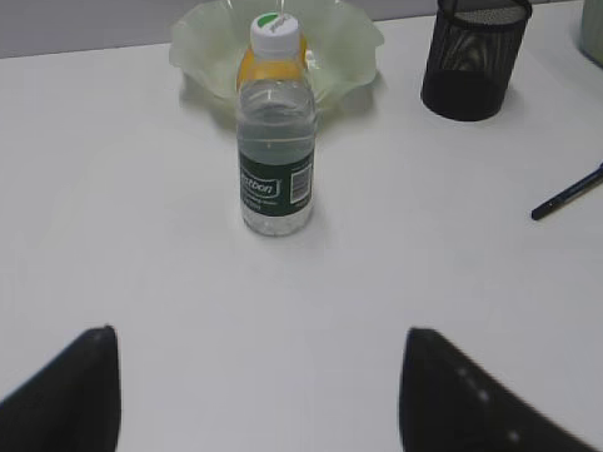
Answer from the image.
Q1. how far ahead along the gripper direction is the bottle
Use centimetres. Reply in plain English.
A1. Measured along the approach axis, the fingertips are short of the bottle by 31.6cm.

Q2. does the gripper's pointing line pass within 1.9cm of the bottle
A2. No.

